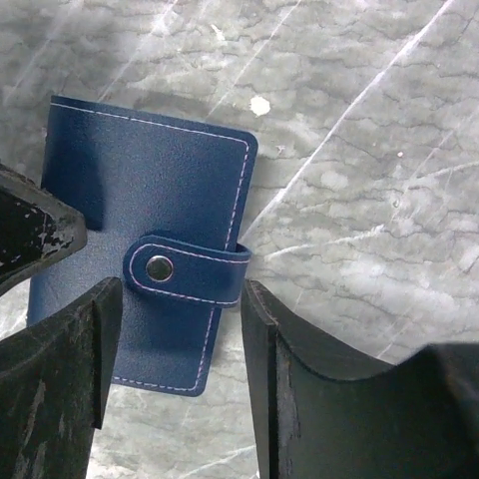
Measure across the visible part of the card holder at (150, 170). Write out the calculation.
Physical size ~ 10.2 cm
Edge pixels: (116, 382), (161, 115)
Size in pixels = sqrt((161 - 116)**2 + (382 - 115)**2) = 271 px
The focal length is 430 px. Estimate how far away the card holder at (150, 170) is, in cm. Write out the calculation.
Distance from the camera = focal length * physical size / size in pixels = 430 * 10.2 / 271 = 16.2 cm
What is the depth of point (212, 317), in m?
0.16
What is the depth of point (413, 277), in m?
0.17
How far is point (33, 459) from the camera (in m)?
0.07
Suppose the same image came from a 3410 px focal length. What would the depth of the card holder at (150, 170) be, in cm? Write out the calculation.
Distance from the camera = focal length * physical size / size in pixels = 3410 * 10.2 / 271 = 128.3 cm
